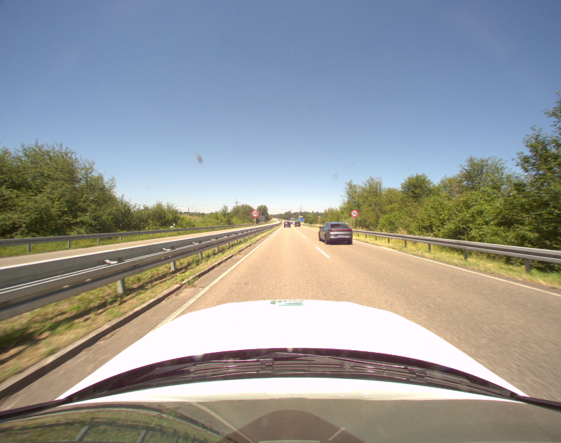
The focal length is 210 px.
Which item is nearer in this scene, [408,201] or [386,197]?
[408,201]

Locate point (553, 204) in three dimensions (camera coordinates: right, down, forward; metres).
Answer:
(8.79, -0.52, 6.85)

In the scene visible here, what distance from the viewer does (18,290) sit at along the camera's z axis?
2.43 metres

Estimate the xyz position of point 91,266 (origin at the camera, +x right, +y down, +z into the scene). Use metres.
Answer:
(-3.75, 0.89, 4.07)

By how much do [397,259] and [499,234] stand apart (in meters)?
4.48

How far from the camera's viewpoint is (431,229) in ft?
47.9

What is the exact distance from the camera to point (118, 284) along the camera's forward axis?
473 centimetres

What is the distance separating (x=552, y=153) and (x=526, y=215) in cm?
256

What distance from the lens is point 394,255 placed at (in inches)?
358

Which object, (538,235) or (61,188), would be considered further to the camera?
(61,188)

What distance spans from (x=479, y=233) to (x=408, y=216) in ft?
26.1

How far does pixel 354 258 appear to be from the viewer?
332 inches

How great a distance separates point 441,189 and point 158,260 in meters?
22.2

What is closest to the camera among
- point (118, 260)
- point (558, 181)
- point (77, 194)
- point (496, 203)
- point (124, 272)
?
point (124, 272)

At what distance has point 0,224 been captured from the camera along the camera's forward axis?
15.6m

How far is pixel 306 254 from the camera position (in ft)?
31.3

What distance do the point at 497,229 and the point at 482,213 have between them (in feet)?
7.98

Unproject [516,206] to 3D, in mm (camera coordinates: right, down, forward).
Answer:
(9611, -549, 8701)

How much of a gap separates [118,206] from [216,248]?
21.0 meters

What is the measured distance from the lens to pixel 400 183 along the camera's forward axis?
19.7 meters

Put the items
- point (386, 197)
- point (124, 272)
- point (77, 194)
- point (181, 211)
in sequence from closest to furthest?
point (124, 272), point (77, 194), point (386, 197), point (181, 211)

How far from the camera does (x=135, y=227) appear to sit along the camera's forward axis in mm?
26428

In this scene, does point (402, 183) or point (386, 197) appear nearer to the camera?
point (402, 183)
